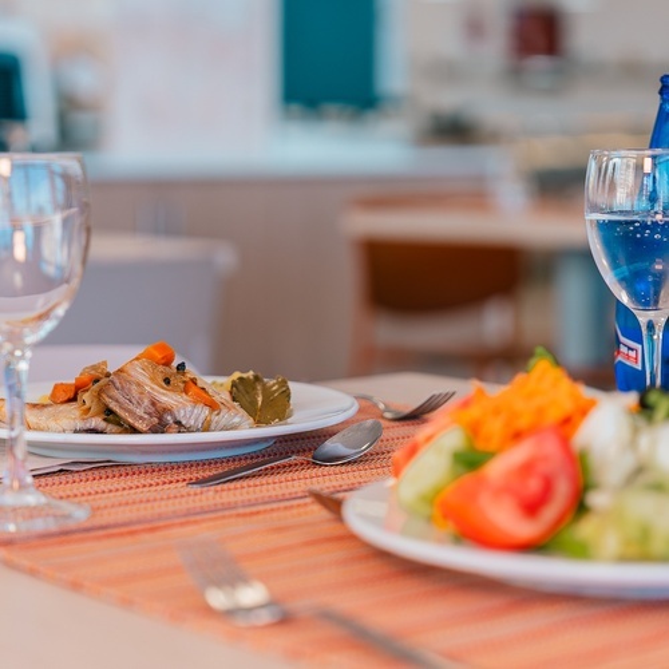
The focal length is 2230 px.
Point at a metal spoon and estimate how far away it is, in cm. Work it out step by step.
Pixel: (321, 454)
Endpoints: (189, 486), (381, 434)
Span in pixels = sqrt((381 - 189)^2 + (486 - 434)^2) = 199 px
Physical span: about 11.7 cm
Depth = focal length * physical span / span in pixels = 2230 * 11.7 / 199 = 131.1 cm
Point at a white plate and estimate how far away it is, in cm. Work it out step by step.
Pixel: (196, 444)
Endpoints: (0, 436), (356, 410)
Span in pixels = sqrt((356 - 0)^2 + (436 - 410)^2) = 357 px
Physical span: about 20.8 cm
Depth = focal length * physical span / span in pixels = 2230 * 20.8 / 357 = 129.9 cm
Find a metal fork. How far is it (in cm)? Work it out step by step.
Pixel: (408, 412)
Endpoints: (353, 396), (454, 395)
Span in pixels = sqrt((454 - 353)^2 + (396 - 395)^2) = 101 px
Physical span: about 6.7 cm
Depth = focal length * physical span / span in pixels = 2230 * 6.7 / 101 = 147.9 cm
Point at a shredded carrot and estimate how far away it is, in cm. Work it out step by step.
Pixel: (525, 408)
Endpoints: (458, 423), (582, 391)
Span in pixels = sqrt((582 - 458)^2 + (423 - 391)^2) = 128 px
Physical span: about 6.0 cm
Depth = focal length * physical span / span in pixels = 2230 * 6.0 / 128 = 104.5 cm
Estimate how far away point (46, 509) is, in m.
1.16
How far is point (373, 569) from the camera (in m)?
1.06
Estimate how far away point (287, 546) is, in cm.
109.8
